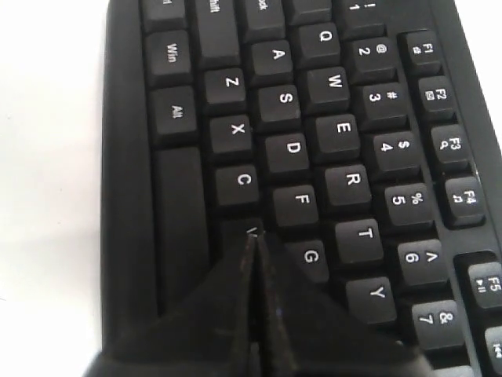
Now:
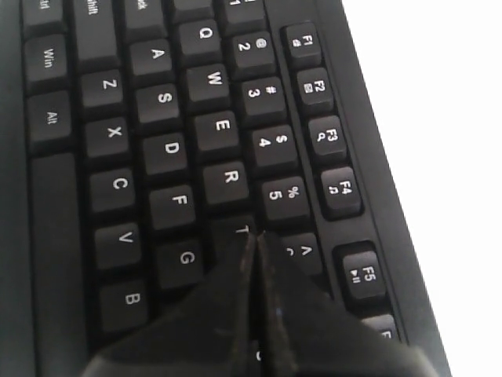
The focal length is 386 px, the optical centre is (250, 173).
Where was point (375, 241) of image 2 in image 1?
[496, 252]
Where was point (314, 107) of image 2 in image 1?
[435, 114]
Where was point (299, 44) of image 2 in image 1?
[419, 51]
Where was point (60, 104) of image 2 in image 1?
[184, 99]
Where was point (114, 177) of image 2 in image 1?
[239, 173]
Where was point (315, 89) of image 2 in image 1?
[437, 96]
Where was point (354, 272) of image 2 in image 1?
[480, 282]
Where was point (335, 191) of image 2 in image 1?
[459, 200]
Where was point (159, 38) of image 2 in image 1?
[280, 39]
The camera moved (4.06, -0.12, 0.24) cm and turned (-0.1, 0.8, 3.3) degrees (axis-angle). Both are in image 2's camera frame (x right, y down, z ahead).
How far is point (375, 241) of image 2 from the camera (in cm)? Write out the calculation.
Match in image 1: (496, 252)
Lens distortion: small
Without the rotation = (496, 252) rotated by (0.1, -0.8, -3.3) degrees = (492, 237)
Shift in x = 492 - 375 = 117 px
Pixels from centre = 492 - 250 = 242 px
Depth = (focal length · move right - pixels from centre · move ahead) / shift = (386 · 4.06 - 242 · 0.24) / 117 = (1567.16 - 58.08) / 117 = 1509.08 / 117 = 12.9 cm
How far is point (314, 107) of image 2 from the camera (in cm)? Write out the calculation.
Match in image 1: (435, 114)
Lens distortion: small
Without the rotation = (435, 114) rotated by (0.1, -0.8, -3.3) degrees = (425, 103)
Shift in x = 425 - 314 = 111 px
Pixels from centre = 425 - 250 = 175 px
Depth = (focal length · move right - pixels from centre · move ahead) / shift = (386 · 4.06 - 175 · 0.24) / 111 = (1567.16 - 42) / 111 = 1525.16 / 111 = 13.7 cm
